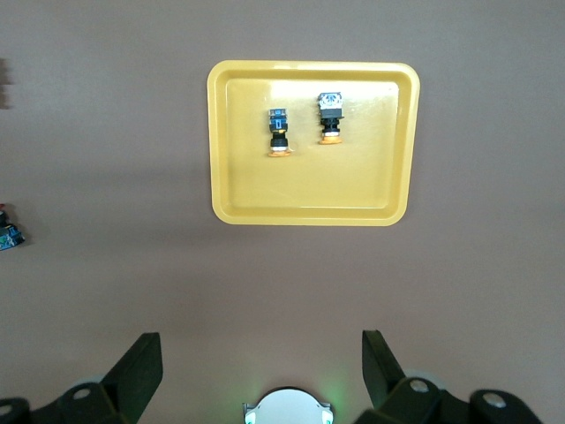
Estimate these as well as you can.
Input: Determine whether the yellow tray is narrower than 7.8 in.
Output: no
